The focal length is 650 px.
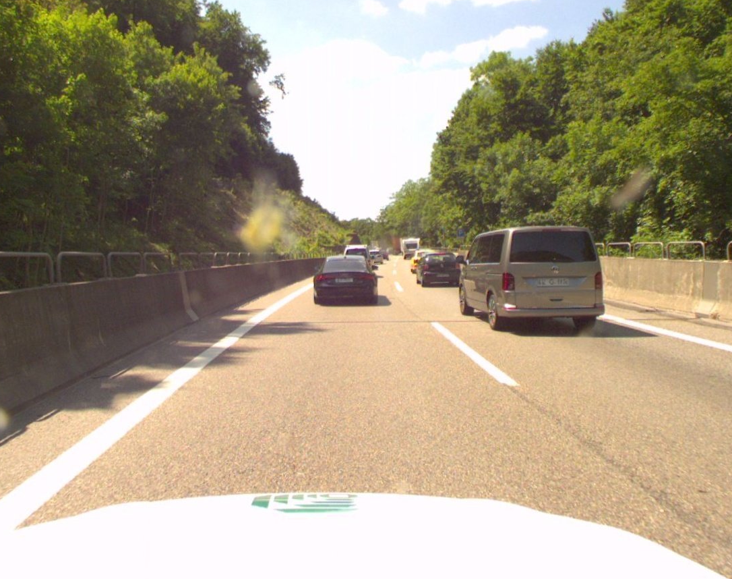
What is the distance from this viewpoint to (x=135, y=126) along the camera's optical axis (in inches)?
1824

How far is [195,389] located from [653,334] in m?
8.37

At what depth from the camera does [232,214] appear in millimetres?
76607

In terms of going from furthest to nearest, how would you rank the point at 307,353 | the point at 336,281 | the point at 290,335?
1. the point at 336,281
2. the point at 290,335
3. the point at 307,353

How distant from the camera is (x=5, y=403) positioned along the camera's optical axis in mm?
5900

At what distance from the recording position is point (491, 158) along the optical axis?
53.3m

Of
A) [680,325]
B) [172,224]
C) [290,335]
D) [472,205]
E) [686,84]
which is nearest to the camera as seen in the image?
[290,335]

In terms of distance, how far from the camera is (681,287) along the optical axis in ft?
52.2

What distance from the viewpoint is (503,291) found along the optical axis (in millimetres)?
11679

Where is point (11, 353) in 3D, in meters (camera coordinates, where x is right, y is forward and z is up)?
(-3.63, 6.35, -0.65)

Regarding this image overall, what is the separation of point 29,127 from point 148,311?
20674mm

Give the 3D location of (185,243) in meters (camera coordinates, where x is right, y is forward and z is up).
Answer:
(-16.79, 58.30, 4.17)

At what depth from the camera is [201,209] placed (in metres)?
64.8

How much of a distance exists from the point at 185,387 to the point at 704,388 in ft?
18.3

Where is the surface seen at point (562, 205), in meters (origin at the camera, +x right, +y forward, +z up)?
(9.81, 34.55, 4.30)

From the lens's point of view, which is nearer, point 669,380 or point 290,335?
point 669,380

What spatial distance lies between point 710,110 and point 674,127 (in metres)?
1.95

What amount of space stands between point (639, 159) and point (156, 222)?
43971mm

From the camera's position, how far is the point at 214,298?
1711cm

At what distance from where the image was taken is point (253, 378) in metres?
7.91

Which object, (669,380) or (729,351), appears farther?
(729,351)

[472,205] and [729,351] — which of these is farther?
[472,205]

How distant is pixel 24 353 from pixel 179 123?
2101 inches
